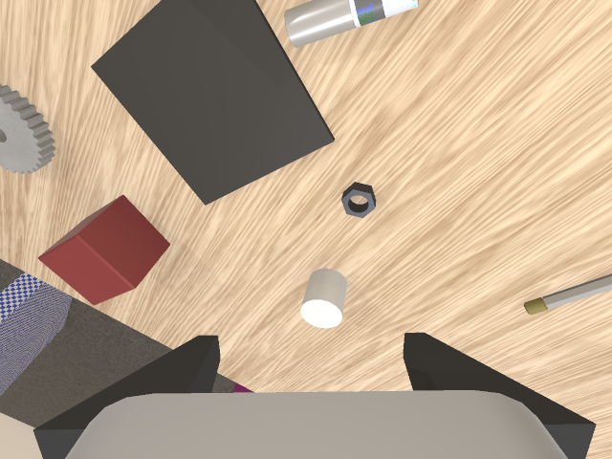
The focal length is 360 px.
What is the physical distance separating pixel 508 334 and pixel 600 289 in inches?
2.44

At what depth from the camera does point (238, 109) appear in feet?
0.588

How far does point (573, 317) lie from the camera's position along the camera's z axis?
0.715 feet

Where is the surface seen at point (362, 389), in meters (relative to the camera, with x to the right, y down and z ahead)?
(0.049, 0.137, 0.311)

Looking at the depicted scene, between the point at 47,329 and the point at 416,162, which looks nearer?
the point at 416,162

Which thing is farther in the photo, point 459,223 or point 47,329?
point 47,329

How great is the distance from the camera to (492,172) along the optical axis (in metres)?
0.175

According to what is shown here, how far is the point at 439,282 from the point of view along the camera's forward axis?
22.3cm

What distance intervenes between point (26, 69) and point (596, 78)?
0.271 metres

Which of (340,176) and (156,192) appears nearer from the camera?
(340,176)

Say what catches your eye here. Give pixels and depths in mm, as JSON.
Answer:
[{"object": "gear", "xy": [23, 135], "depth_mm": 207}, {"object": "nut", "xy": [356, 207], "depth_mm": 199}, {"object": "cap", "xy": [324, 298], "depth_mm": 214}, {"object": "battery", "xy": [338, 17], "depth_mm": 138}, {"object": "block", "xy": [107, 251], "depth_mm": 210}, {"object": "tile", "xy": [213, 93], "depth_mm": 177}]

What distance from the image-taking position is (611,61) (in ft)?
0.459

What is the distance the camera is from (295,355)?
30.1 centimetres

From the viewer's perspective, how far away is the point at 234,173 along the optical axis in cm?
20.2

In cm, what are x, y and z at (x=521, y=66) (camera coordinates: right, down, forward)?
(8.8, -6.6, 14.7)

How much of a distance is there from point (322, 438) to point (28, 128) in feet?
0.768

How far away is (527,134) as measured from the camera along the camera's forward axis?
16.2cm

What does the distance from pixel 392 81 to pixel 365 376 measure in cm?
23.2
